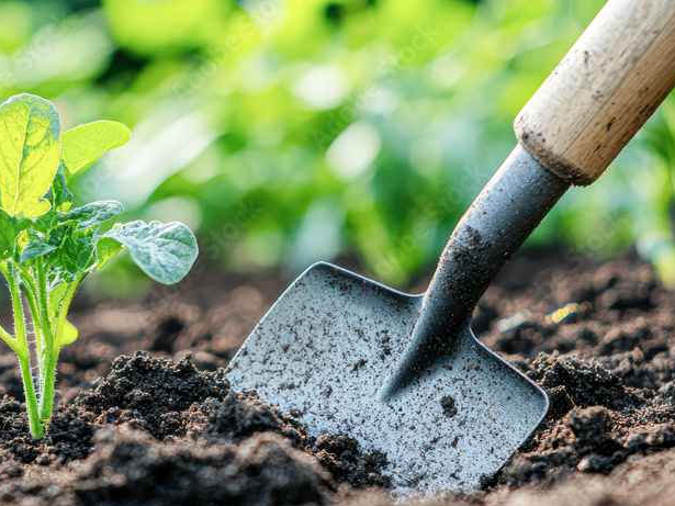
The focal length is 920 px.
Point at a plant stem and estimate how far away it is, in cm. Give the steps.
Pixel: (24, 356)
Edges: (11, 274), (37, 437)
Apparent size = sqrt((37 - 11)^2 + (437 - 274)^2) = 165 px
Real size: about 5.8 cm
Depth = focal length * real size / apparent size = 920 * 5.8 / 165 = 32.3 cm
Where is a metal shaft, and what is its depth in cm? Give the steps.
Pixel: (476, 260)
Edges: (384, 401), (538, 161)
Apparent size = sqrt((538 - 384)^2 + (401 - 161)^2) = 285 px
Real size: about 11.1 cm
Depth = focal length * real size / apparent size = 920 * 11.1 / 285 = 35.8 cm
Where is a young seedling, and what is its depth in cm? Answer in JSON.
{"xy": [12, 239], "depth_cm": 31.2}
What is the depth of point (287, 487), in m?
0.276
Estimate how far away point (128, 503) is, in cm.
27.5
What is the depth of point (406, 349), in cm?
37.5
